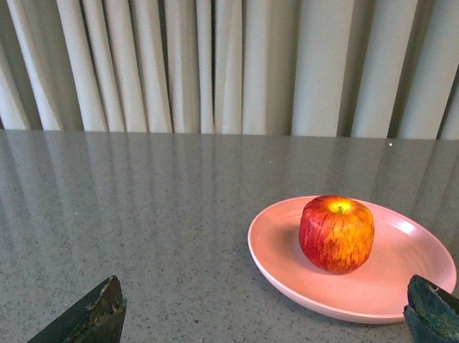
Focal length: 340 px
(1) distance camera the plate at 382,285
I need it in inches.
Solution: 12.6
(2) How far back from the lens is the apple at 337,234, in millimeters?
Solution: 296
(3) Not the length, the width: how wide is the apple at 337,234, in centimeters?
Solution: 6.7
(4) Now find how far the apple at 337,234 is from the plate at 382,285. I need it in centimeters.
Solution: 7.4
